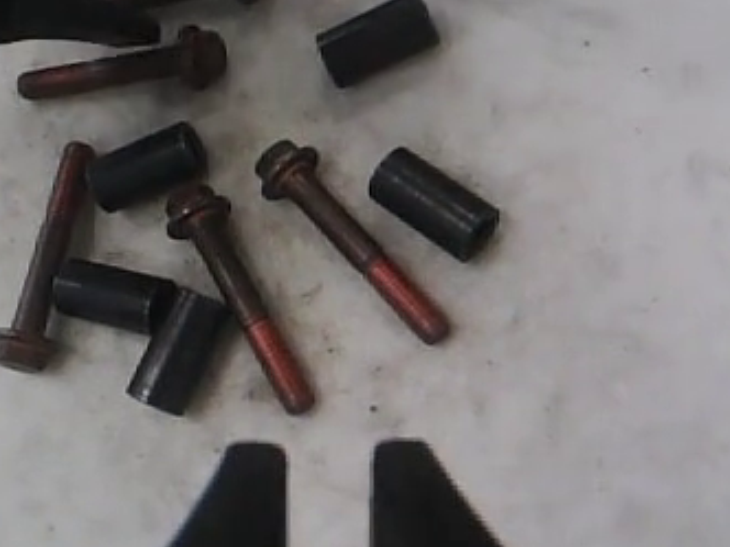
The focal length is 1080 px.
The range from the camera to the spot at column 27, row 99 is 36 cm.
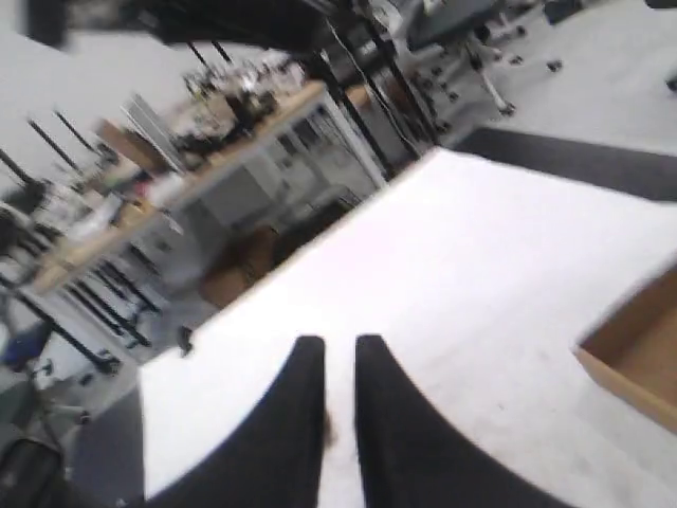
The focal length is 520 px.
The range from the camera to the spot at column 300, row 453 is 7 cm.
